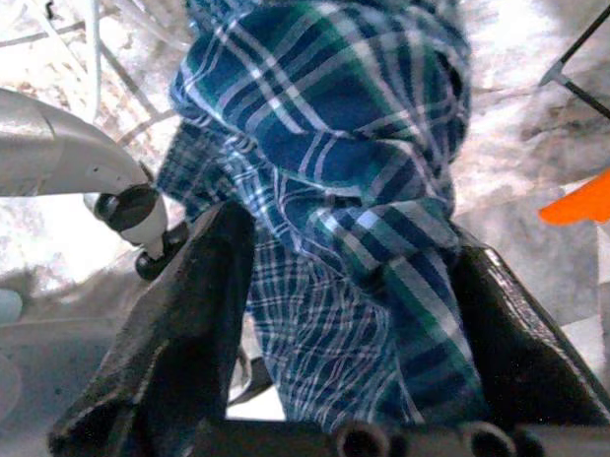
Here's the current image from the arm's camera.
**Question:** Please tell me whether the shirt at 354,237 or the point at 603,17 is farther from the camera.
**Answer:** The point at 603,17.

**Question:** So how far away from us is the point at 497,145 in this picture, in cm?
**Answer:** Roughly 93 centimetres.

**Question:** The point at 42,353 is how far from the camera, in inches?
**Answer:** Roughly 10 inches.

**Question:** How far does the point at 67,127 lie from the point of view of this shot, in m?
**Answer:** Roughly 0.39 metres.

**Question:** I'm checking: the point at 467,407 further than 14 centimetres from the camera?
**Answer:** No.

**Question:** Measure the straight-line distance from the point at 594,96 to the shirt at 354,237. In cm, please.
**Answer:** Roughly 121 centimetres.

